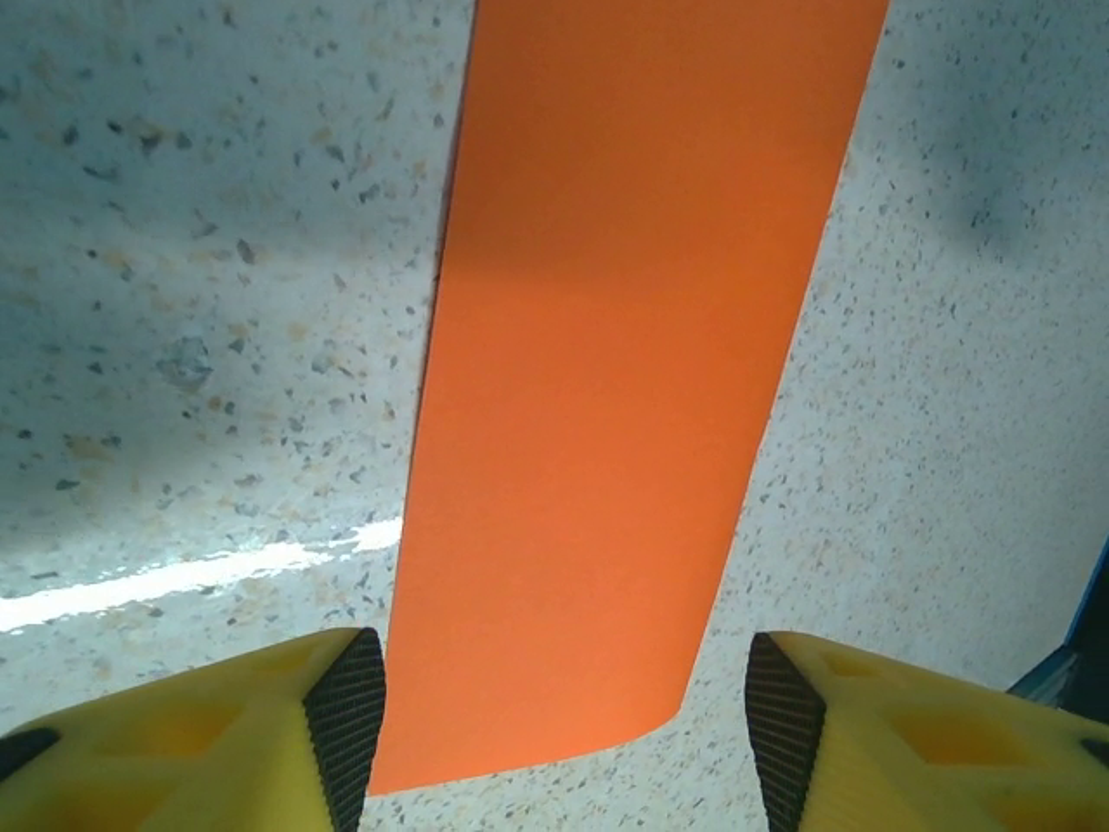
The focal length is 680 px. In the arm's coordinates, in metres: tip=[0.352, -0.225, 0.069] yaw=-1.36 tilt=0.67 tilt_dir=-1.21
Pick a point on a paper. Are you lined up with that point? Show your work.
Paper: pixel (624, 347)
Spot straight below the gripper: (393, 504)
Offset right in the image ~ 0.059 m
Offset up in the image ~ 0.023 m
Image right, in the arm's axes = (cos(yaw), sin(yaw)) = (cos(-1.36), sin(-1.36)) = (0.209, -0.978)
Image up, in the arm's axes = (-sin(yaw), cos(yaw)) = (0.978, 0.209)
Move = offset right * image right + offset up * image up = 0.059 * (0.209, -0.978) + 0.023 * (0.978, 0.209) = (0.035, -0.053) m
New position = tip + move = (0.352, -0.225) + (0.035, -0.053) = (0.387, -0.278) m
Length of the move = sqrt(0.035**2 + (-0.053)**2) = 0.064 m
Lined up (within 0.02 m)? 0.064 >= 0.02, so no
